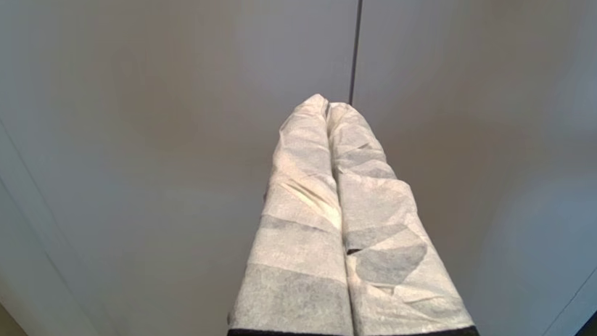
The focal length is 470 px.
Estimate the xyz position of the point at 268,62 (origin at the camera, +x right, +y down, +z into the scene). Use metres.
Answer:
(-0.035, -0.118, 0.528)

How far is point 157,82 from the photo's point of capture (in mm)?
542

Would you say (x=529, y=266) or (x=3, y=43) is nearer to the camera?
(x=3, y=43)

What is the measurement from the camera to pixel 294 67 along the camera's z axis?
1.750ft

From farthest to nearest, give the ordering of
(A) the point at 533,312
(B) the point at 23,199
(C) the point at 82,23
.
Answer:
(A) the point at 533,312 > (B) the point at 23,199 > (C) the point at 82,23

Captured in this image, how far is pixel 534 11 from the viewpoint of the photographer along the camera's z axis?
1.656ft

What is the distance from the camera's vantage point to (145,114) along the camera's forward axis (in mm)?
574

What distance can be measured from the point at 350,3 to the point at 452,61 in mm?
136

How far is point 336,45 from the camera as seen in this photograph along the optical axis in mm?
512

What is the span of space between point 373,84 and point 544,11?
19.2 cm

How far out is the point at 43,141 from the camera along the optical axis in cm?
60.0

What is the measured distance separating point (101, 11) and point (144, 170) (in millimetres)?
236

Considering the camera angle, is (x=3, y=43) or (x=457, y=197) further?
(x=457, y=197)

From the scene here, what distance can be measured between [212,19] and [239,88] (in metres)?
0.091

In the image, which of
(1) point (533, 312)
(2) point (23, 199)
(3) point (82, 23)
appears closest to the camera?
(3) point (82, 23)

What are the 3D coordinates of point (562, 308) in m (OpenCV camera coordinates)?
(0.516, 0.275, 0.972)

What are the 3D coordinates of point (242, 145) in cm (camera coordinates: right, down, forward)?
(-7.5, -3.0, 61.7)

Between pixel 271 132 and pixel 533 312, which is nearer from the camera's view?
pixel 271 132

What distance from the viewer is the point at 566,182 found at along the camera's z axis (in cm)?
68.9

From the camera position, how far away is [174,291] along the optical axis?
88.0cm

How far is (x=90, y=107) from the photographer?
1.848ft

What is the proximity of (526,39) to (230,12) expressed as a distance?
32.5 centimetres

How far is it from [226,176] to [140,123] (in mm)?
139
